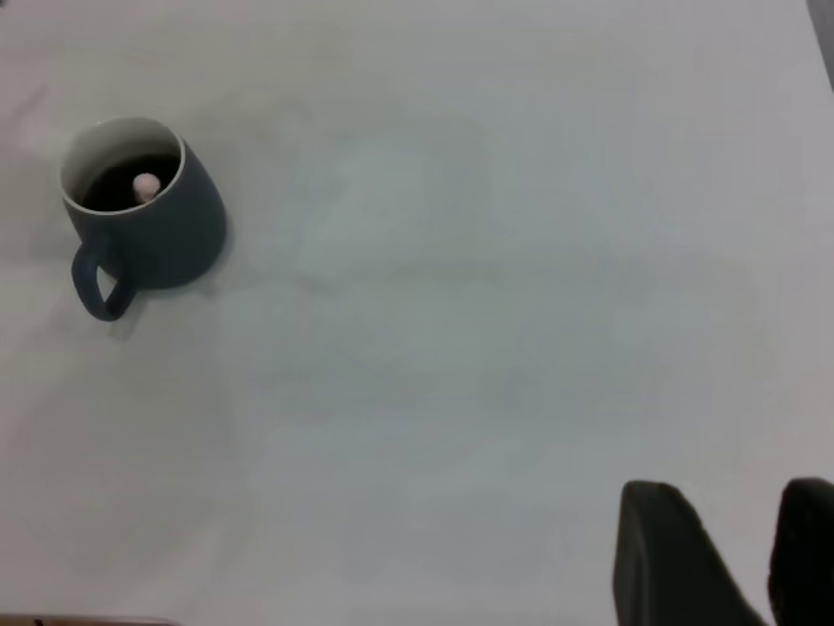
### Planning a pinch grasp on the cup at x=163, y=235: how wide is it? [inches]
Probably around 4 in.

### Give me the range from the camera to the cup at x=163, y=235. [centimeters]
The cup at x=163, y=235 sits about 51 cm away.

